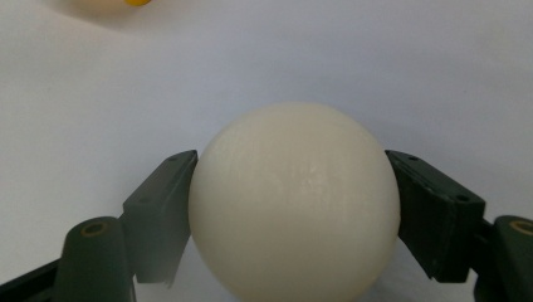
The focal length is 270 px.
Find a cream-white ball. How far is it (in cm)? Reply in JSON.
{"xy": [294, 200], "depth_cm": 7.0}
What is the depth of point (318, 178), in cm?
7.2
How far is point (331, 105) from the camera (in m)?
0.149
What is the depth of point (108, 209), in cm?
14.4
